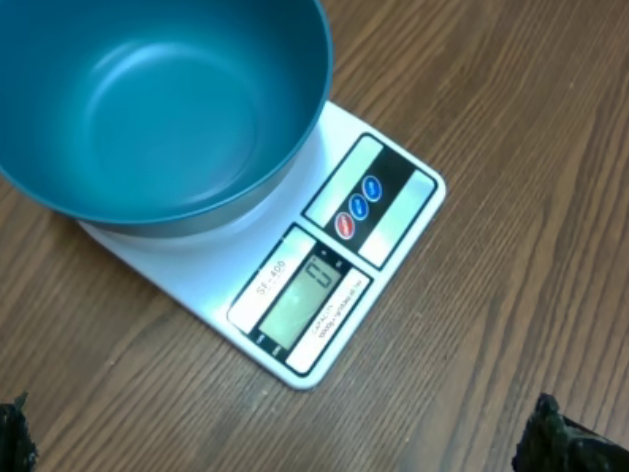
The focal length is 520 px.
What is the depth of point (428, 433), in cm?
27.7
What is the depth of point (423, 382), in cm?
28.6
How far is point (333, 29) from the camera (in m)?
0.364
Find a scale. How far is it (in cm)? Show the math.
Position in the image: (284, 274)
Edges: (194, 312), (343, 109)
Size in the image = sqrt((343 - 194)^2 + (312 - 109)^2) = 252 px
Real size: about 15.2 cm
Depth = focal length * real size / size in the image = 520 * 15.2 / 252 = 31.4 cm
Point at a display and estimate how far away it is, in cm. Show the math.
Position in the image: (301, 300)
Edges: (273, 339), (327, 264)
Size in the image = sqrt((327 - 273)^2 + (339 - 264)^2) = 92 px
Real size: about 5.1 cm
Depth = focal length * real size / size in the image = 520 * 5.1 / 92 = 28.8 cm
